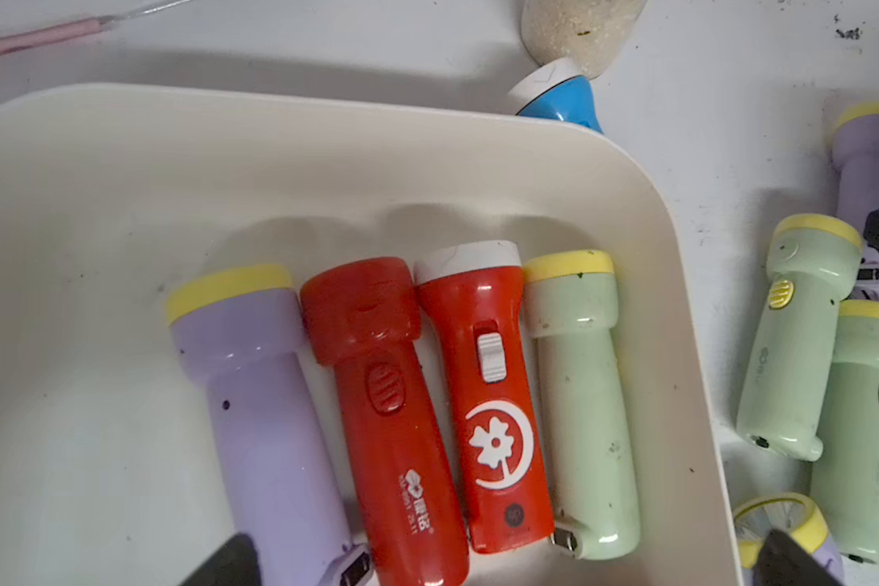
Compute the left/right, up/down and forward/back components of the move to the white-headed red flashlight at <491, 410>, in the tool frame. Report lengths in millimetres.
left by 5, down by 63, forward by 103
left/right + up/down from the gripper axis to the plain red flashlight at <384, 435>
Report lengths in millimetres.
left by 45, down by 60
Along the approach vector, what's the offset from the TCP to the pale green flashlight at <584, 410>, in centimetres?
11.1
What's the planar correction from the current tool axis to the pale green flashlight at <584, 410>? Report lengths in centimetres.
right by 3.3, down by 7.2
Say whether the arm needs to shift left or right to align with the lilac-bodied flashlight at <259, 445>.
left
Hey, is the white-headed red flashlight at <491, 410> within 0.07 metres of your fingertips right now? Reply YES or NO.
NO
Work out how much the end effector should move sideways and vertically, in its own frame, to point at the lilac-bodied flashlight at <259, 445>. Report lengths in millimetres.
left by 87, down by 55
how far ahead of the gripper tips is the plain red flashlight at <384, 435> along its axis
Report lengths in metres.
0.087
